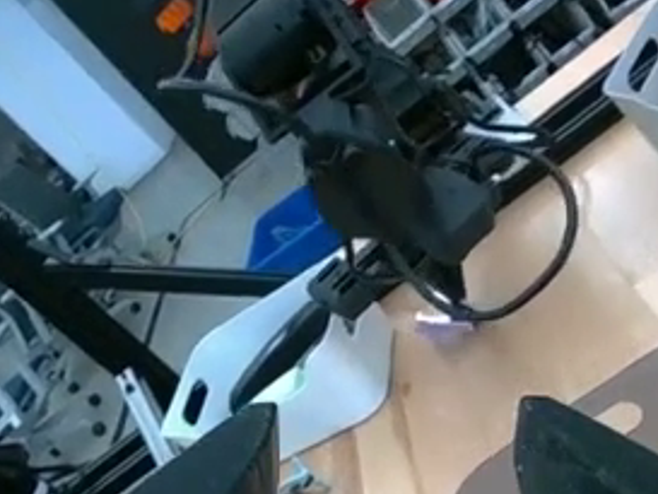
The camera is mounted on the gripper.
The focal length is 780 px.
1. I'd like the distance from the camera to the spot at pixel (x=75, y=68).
About 5.01 metres.
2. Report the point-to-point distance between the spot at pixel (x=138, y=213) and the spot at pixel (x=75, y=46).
About 1.10 metres apart.
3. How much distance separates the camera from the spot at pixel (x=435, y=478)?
Maybe 0.51 metres.
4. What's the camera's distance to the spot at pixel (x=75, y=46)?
The spot at pixel (x=75, y=46) sits about 4.95 metres away.
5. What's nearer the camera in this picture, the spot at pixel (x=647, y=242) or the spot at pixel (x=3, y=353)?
The spot at pixel (x=647, y=242), it seems.
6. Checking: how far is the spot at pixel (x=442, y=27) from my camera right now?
Around 2.41 metres.
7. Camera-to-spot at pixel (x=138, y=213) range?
About 5.14 metres from the camera.
